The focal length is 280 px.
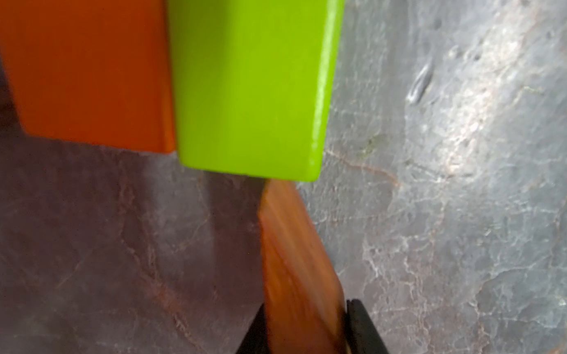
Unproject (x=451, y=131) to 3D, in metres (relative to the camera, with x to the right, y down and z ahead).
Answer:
(0.051, -0.013, 0.077)

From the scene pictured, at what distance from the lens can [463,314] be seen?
10.9 cm

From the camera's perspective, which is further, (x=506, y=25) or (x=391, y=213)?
(x=391, y=213)

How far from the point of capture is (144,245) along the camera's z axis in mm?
111

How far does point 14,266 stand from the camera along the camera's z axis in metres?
0.123

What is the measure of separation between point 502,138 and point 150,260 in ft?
0.422

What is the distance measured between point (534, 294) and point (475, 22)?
3.94 inches

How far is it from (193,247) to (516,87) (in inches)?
4.57

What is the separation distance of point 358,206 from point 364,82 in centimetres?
3.9

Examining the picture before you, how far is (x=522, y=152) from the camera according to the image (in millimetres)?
77

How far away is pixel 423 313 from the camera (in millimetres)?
111

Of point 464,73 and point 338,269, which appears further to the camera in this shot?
point 338,269

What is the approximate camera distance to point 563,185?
0.263ft

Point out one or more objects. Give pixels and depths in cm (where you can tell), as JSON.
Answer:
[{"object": "orange-brown wedge", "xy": [296, 277]}, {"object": "lime-green block", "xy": [258, 42], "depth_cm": 4.7}, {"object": "desk", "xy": [517, 127], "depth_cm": 7.4}, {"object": "orange block", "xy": [78, 34], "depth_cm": 5.0}]

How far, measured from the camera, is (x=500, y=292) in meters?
0.102

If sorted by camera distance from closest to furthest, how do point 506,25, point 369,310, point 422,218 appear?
point 506,25
point 422,218
point 369,310

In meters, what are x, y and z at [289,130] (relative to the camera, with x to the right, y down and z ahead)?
(0.001, -0.009, 0.053)

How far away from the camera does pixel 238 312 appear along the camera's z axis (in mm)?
122
